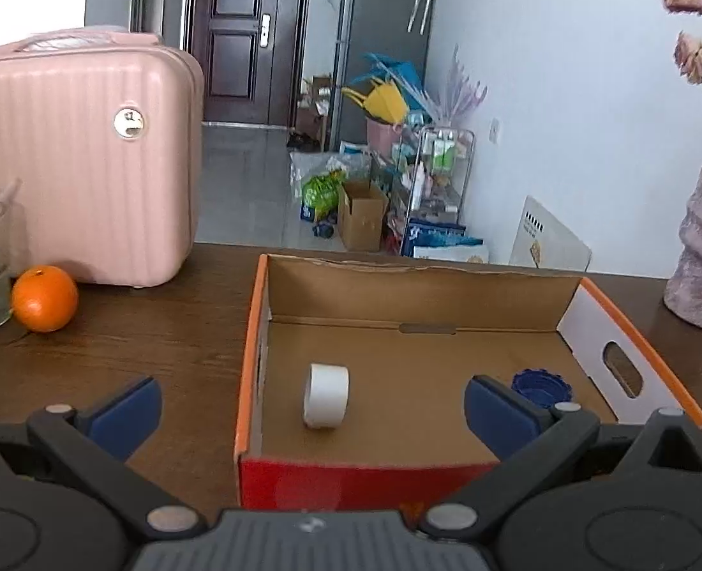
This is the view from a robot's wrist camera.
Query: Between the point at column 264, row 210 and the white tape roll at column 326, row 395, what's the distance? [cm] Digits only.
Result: 252.0
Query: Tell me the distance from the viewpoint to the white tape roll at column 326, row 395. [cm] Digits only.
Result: 31.3
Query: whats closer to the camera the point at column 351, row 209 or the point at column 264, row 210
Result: point at column 351, row 209
